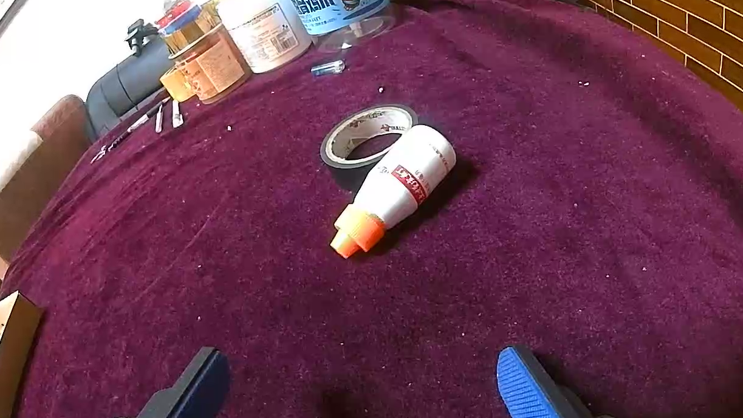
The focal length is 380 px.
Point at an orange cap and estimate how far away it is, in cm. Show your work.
Location: (361, 228)
Endpoints: (339, 252), (370, 214)
Apparent size = √((370 − 339)² + (252 − 214)²) = 49 px
Real size ≈ 2.2 cm
Distance from the camera = focal length × real size ÷ apparent size = 380 × 2.2 ÷ 49 = 17.1 cm
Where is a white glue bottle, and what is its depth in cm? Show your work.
Location: (421, 157)
Endpoints: (339, 252), (441, 135)
Apparent size = √((441 − 339)² + (252 − 135)²) = 155 px
Real size ≈ 6.9 cm
Distance from the camera = focal length × real size ÷ apparent size = 380 × 6.9 ÷ 155 = 16.9 cm
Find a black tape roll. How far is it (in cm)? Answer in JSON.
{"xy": [387, 118], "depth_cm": 20.8}
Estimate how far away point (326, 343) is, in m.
0.145
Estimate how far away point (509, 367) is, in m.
0.101
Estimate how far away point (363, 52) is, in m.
0.317
